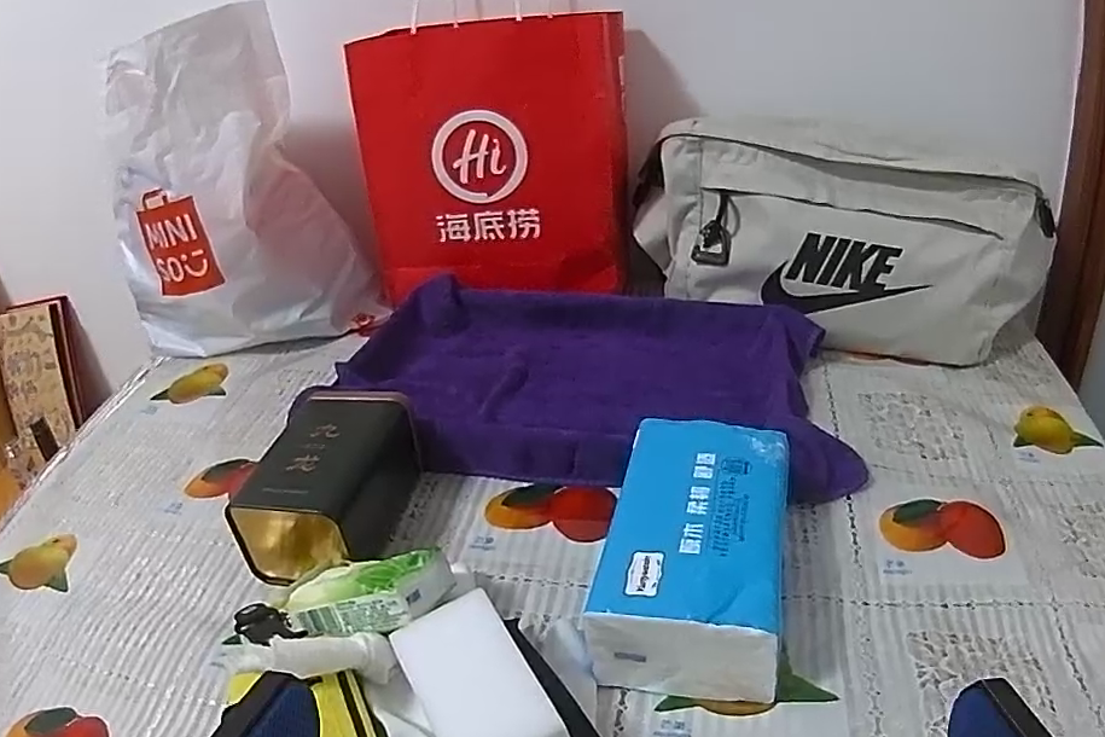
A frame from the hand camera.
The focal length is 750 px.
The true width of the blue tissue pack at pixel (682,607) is 3.3 inches.
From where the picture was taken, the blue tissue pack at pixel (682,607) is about 12.8 inches away.
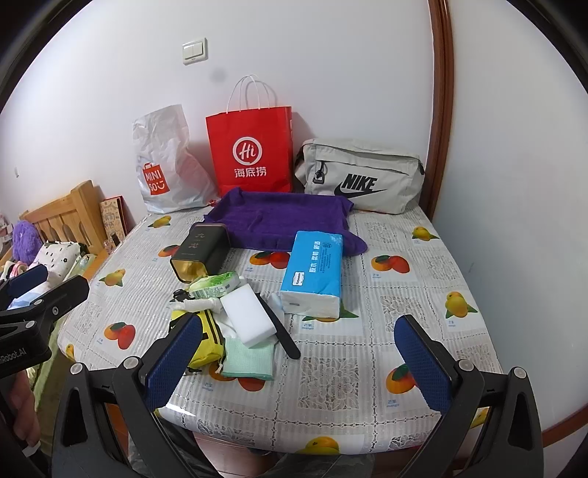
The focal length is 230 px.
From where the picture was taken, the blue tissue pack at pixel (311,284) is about 12.8 inches away.
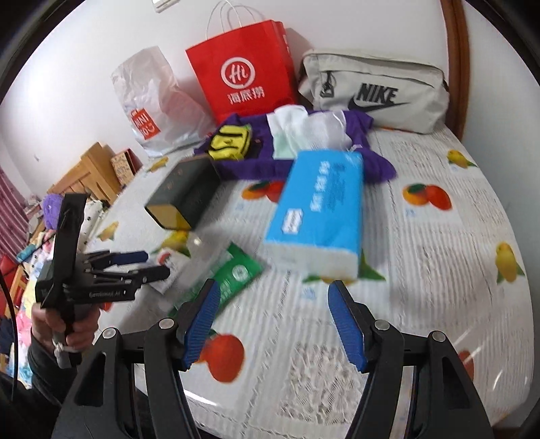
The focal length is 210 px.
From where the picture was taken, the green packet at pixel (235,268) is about 9.2 inches away.
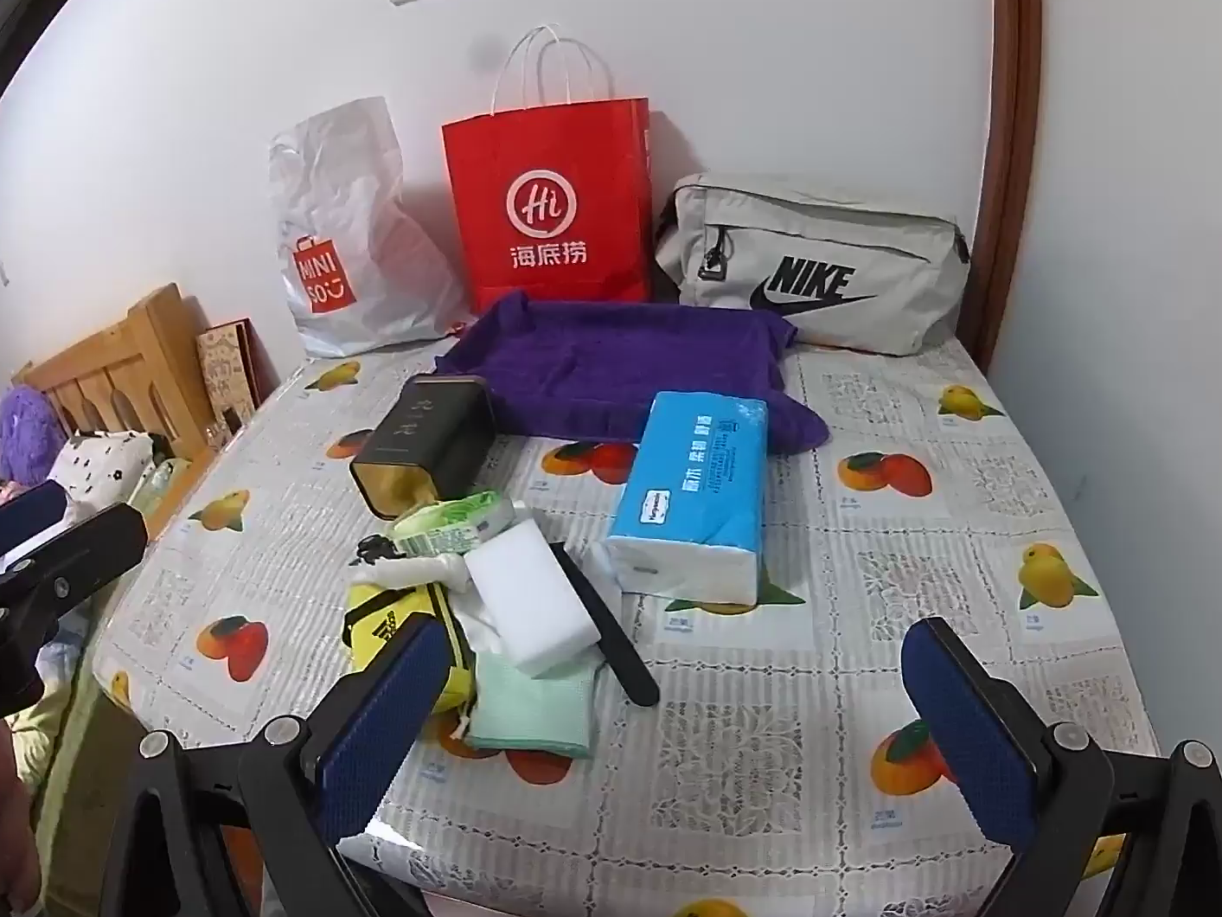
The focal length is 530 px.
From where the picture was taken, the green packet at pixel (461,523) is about 12.2 inches away.
